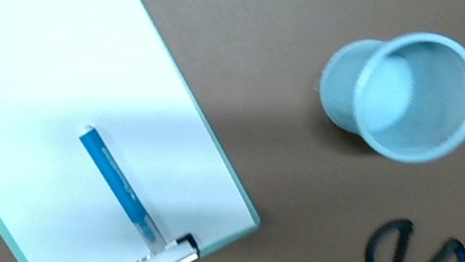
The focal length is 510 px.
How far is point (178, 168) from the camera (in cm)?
46.8
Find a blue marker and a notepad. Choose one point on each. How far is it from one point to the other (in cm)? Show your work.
Blue marker: pixel (93, 143), depth ≈ 45.1 cm
Notepad: pixel (52, 50), depth ≈ 44.9 cm
Offset in the image plane ≈ 8.9 cm
Depth offset = 45.1 − 44.9 = 0.2 cm
Distance = √(offset in the image plane² + depth offset²) = √(8.9² + 0.2²) = 8.9 cm
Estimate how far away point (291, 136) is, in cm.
46.2
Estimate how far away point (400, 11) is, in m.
0.44
